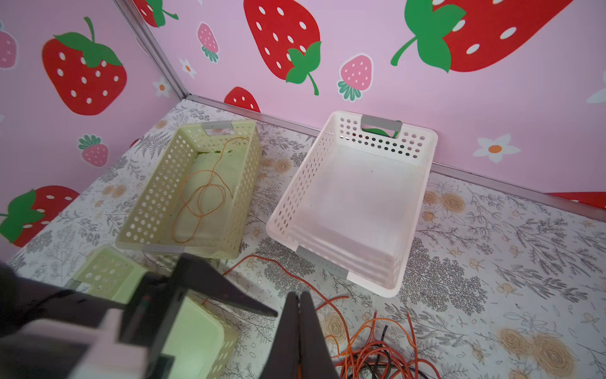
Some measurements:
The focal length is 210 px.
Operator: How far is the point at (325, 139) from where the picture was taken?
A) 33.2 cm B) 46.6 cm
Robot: B
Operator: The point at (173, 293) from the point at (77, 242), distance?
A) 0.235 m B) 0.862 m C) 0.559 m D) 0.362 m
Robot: C
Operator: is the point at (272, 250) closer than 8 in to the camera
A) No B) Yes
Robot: A
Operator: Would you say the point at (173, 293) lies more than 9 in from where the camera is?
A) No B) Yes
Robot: A
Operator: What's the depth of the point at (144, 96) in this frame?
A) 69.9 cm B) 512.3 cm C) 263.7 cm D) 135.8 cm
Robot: A
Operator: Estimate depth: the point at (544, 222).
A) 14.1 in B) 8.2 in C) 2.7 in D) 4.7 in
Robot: A
